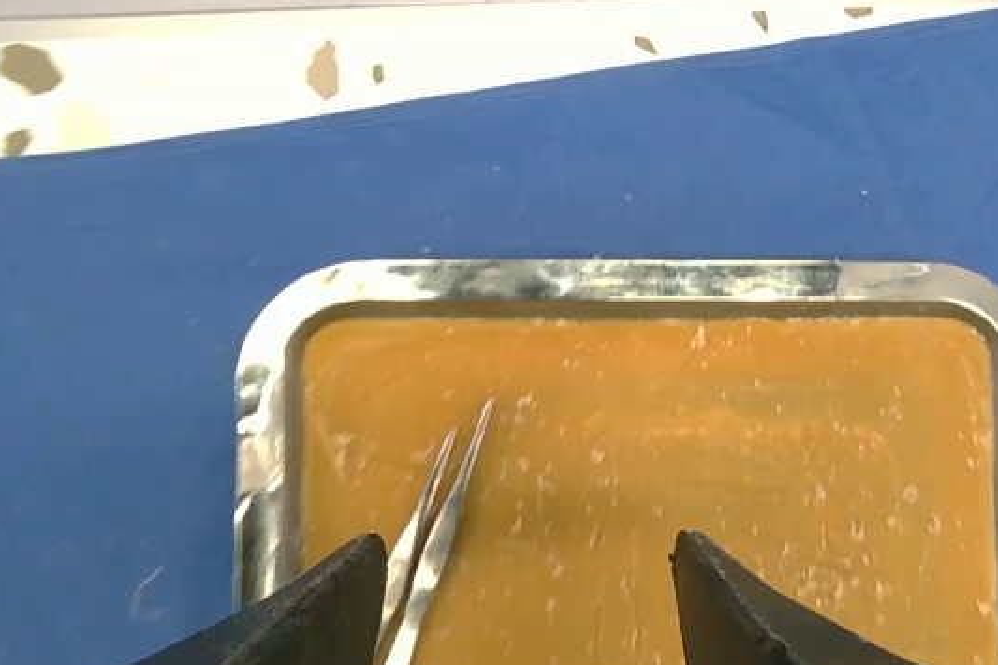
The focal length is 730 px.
Input: The cloth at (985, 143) sits on which side of the fingers, left or right?
Output: Right
Input: How far forward along the gripper's pointing direction does the cloth sit relative to the gripper's fingertips?
Output: About 158 mm
